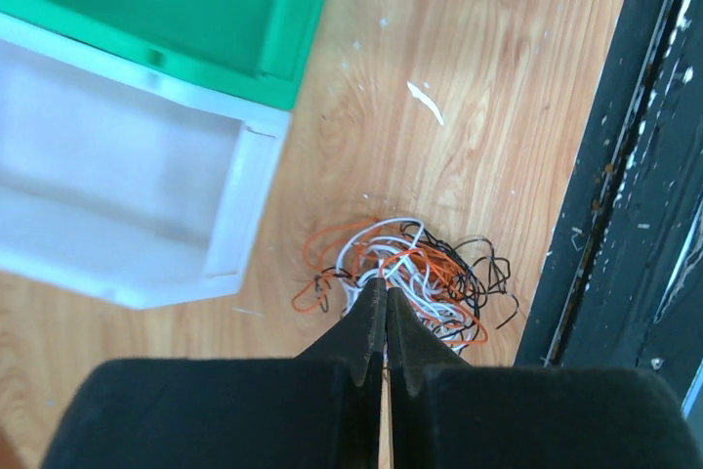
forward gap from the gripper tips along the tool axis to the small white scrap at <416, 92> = 165 mm
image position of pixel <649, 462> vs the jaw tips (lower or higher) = lower
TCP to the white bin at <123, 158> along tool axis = 129 mm
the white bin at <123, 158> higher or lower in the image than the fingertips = higher
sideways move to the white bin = 174 mm left
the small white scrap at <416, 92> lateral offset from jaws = 16 mm right
